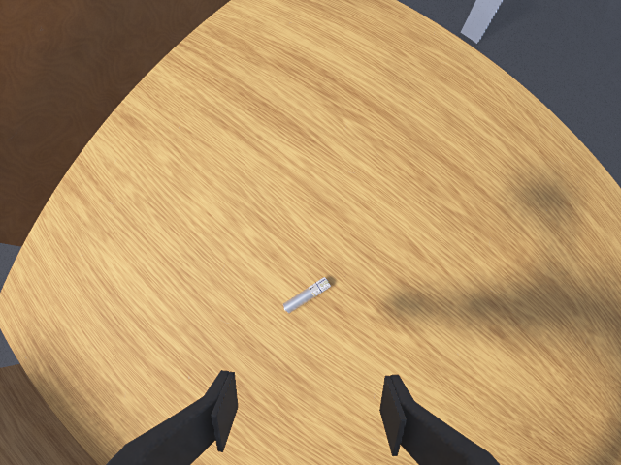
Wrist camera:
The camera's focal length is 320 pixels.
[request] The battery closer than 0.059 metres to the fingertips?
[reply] no
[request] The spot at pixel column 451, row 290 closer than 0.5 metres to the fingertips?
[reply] yes
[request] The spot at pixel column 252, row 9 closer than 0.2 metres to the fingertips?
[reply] no
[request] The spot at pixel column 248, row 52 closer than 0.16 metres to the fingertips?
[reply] no
